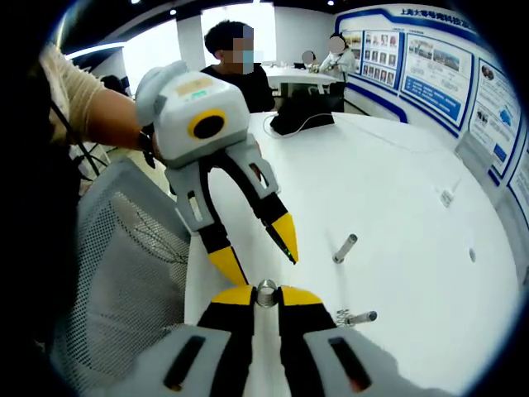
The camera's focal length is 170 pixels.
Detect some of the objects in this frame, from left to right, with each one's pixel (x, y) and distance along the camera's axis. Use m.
1. black bag: [303, 111]; 0.441 m
2. silver metal cylinder: [339, 256]; 0.211 m
3. silver metal cylinder: [370, 316]; 0.120 m

